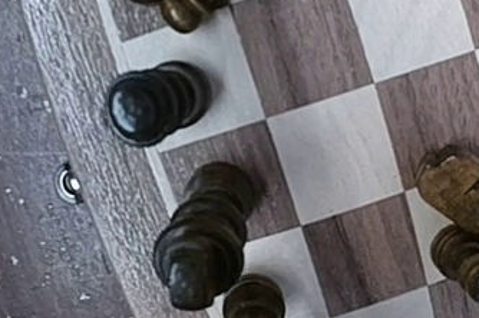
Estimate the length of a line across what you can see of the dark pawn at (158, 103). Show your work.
Physical size ≈ 1.2 cm
Edge pixels: (150, 70), (167, 135)
Size in pixels = √((167 − 150)² + (135 − 70)²) = 67 px
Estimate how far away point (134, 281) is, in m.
0.132
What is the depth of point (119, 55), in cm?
12.5
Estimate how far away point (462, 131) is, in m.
0.124
